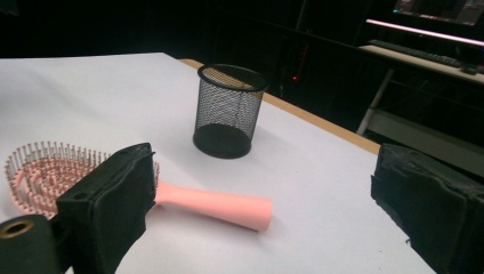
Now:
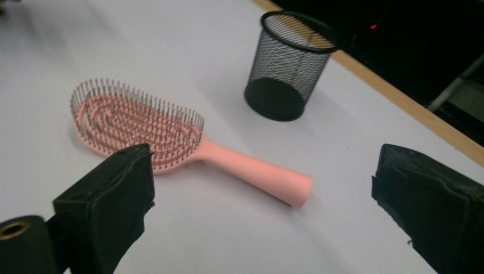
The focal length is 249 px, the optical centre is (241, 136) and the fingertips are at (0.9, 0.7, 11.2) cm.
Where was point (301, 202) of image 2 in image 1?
[266, 225]
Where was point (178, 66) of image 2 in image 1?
[124, 123]
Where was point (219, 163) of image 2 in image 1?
[180, 203]
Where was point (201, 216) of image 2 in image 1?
[169, 261]
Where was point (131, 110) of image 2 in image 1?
[79, 169]
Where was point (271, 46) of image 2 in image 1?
[211, 92]
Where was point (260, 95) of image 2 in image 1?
[208, 138]
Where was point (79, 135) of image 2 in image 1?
[16, 203]
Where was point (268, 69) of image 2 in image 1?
[212, 113]
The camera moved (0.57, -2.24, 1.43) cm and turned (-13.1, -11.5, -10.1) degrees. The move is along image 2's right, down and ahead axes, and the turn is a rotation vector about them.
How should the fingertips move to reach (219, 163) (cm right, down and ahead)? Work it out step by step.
Match in image 1: (180, 203)
Lens distortion: small
Corrected for the turn = (180, 203) rotated by (13.1, 11.5, 10.1) degrees = (227, 137)
Parallax in y = 137 - 163 = -26 px
Pixels from centre = 137 - 136 = 1 px
Depth = (focal length * move down - pixels from centre * move ahead) / parallax = (249 * (-2.24) - 1 * 1.43) / (-26) = (-557.76 - 1.43) / (-26) = -559.19 / (-26) = 21.5 cm
Right of the camera = (x - centre x) * depth / focal length = (219 - 241) * 21.5 / 249 = -1.9 cm
Down from the camera = (y - centre y) * depth / focal length = (163 - 136) * 21.5 / 249 = 2.3 cm
From the fingertips = (right, down, depth) - fingertips = (-1.9, 2.3, 21.5) - (0.9, 0.7, 11.2) = (-2.8, 1.6, 10.3) cm
Between the fingers? no
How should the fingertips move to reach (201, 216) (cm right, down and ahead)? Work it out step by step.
Match in image 1: (169, 261)
Lens distortion: small
Corrected for the turn = (169, 261) rotated by (13.1, 11.5, 10.1) degrees = (211, 184)
Parallax in y = 184 - 216 = -32 px
Pixels from centre = 184 - 136 = 48 px
Depth = (focal length * move down - pixels from centre * move ahead) / parallax = (249 * (-2.24) - 48 * 1.43) / (-32) = (-557.76 - 68.64) / (-32) = -626.4 / (-32) = 19.6 cm
Right of the camera = (x - centre x) * depth / focal length = (201 - 241) * 19.6 / 249 = -3.1 cm
Down from the camera = (y - centre y) * depth / focal length = (216 - 136) * 19.6 / 249 = 6.3 cm
From the fingertips = (right, down, depth) - fingertips = (-3.1, 6.3, 19.6) - (0.9, 0.7, 11.2) = (-4.0, 5.6, 8.4) cm
Between the fingers? no
